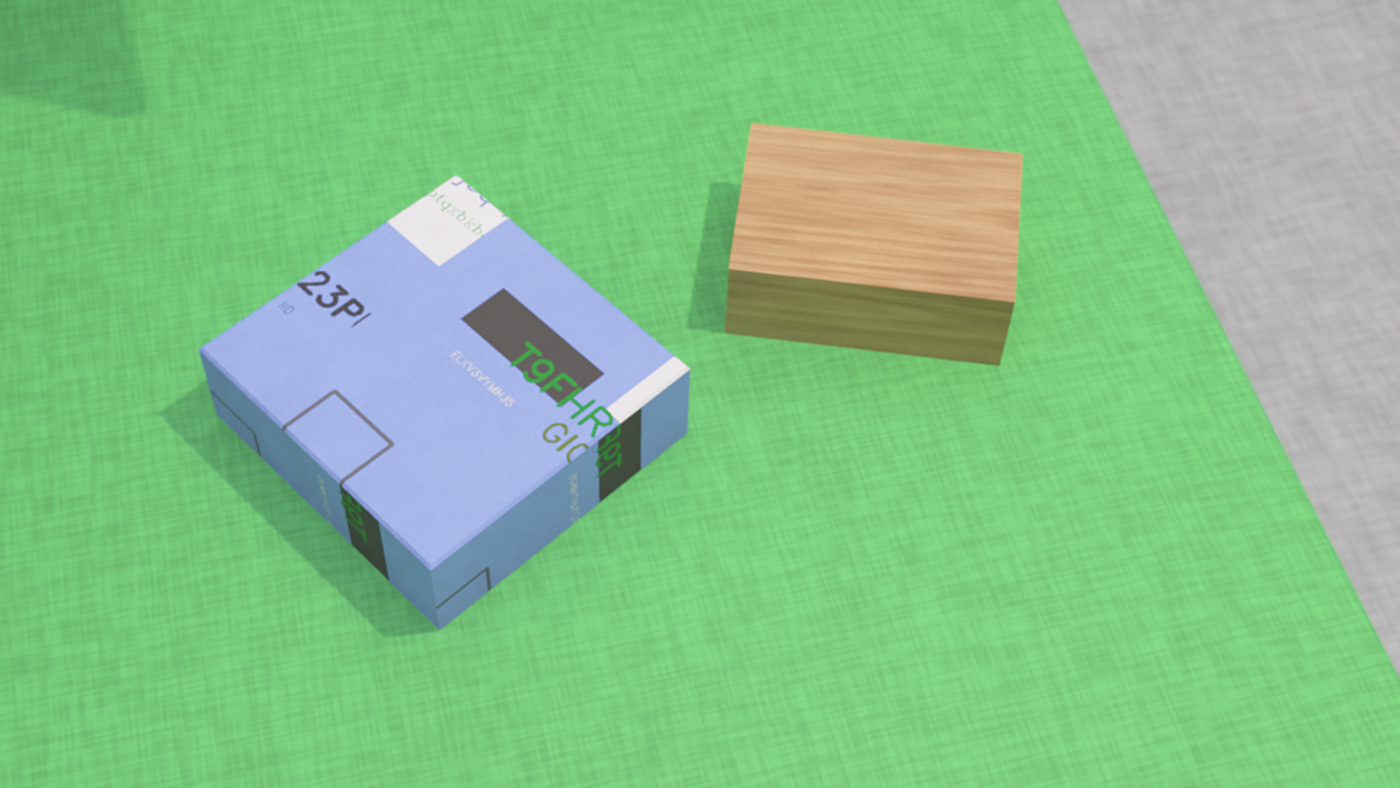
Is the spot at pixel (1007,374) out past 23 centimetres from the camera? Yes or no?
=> yes
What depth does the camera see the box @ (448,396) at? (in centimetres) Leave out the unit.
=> 49.5
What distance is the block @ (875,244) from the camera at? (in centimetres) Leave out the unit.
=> 52.9
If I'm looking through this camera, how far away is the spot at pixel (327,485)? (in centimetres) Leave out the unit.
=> 48.9
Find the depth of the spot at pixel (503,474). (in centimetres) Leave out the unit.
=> 48.2
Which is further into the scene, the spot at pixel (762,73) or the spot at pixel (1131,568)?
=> spot at pixel (762,73)
